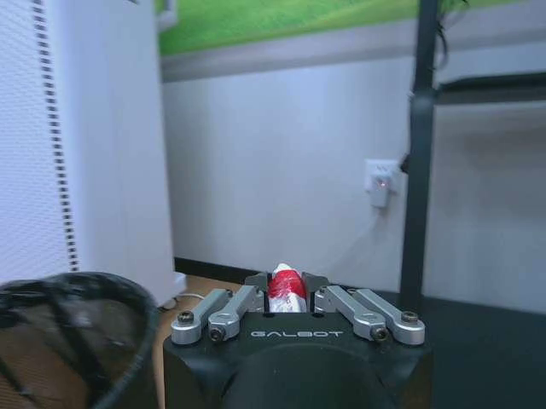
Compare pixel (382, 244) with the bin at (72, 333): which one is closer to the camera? The bin at (72, 333).
